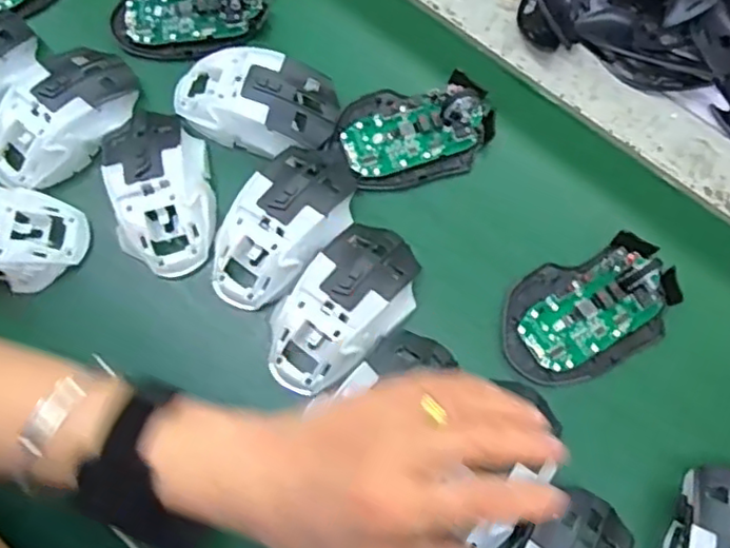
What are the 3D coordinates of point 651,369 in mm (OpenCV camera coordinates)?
(204, 68, 467)

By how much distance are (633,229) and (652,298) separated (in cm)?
6.9

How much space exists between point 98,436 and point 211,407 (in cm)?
5.0

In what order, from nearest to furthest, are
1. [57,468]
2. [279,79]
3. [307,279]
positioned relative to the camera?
1. [57,468]
2. [307,279]
3. [279,79]

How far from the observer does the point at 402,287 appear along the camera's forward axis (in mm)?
414

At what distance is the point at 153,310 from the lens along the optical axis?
495 mm

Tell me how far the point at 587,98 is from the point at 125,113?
0.329 metres

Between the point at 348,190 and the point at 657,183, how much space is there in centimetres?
21.5

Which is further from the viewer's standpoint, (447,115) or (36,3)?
(36,3)

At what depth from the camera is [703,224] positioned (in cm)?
45.1

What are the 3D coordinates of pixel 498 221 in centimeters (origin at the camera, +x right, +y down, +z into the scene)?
(9.4, -3.7, 46.2)

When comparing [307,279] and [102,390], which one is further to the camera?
[307,279]

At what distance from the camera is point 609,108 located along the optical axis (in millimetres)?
466

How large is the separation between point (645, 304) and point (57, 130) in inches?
15.81

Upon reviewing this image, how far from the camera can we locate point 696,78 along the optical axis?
0.452 metres

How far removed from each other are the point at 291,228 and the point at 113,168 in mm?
122

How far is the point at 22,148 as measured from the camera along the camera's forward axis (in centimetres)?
44.5

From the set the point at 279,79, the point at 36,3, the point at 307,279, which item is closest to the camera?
the point at 307,279

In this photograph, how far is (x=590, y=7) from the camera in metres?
0.479

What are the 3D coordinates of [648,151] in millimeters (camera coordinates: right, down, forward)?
(197, -85, 456)

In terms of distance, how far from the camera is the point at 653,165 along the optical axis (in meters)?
0.454

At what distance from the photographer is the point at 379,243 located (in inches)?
16.56

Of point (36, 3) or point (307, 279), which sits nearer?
point (307, 279)
